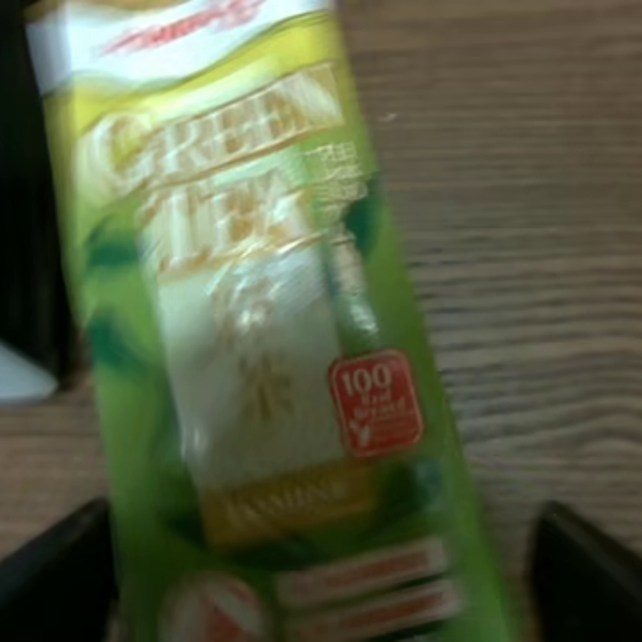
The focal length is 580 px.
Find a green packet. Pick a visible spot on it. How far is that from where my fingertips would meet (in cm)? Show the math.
Where the fingertips would meet: at (321, 530), depth ~ 9.5 cm
Green packet: at (298, 525), depth ~ 8.4 cm
Forward = object depth - fingertip depth = 8.4 - 9.5 = -1.1 cm
Right of the fingertips ~ -0.3 cm
Down from the fingertips ~ -0.5 cm
Straight-line distance = sqrt(forward**2 + right**2 + down**2) = sqrt((-1.1)**2 + (-0.3)**2 + (-0.5)**2) = 1.2 cm
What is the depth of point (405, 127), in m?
0.14
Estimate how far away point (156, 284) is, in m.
0.09
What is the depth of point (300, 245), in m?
0.09
